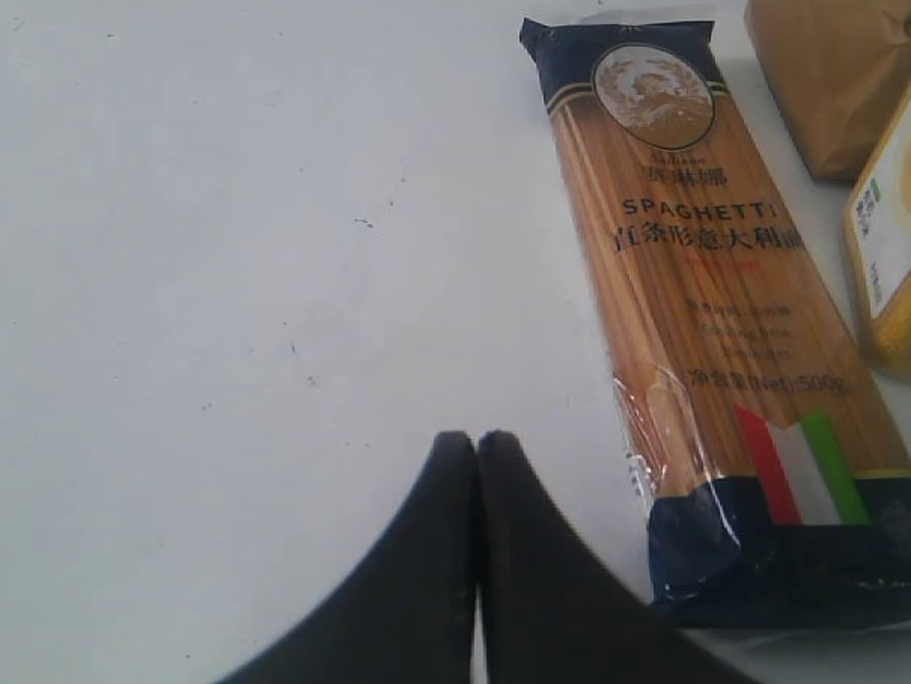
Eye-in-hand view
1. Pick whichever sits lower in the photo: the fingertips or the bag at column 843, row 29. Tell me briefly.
In the photo, the fingertips appear lower than the bag at column 843, row 29.
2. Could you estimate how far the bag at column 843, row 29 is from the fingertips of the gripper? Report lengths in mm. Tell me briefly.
roughly 278 mm
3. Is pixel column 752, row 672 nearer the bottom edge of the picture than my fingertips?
Yes.
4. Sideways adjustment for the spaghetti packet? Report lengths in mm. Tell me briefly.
Looks like 69 mm right.
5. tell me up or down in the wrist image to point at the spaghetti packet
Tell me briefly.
Down, toward the spaghetti packet.
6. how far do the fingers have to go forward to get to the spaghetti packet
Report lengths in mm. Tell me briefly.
It's 31 mm.
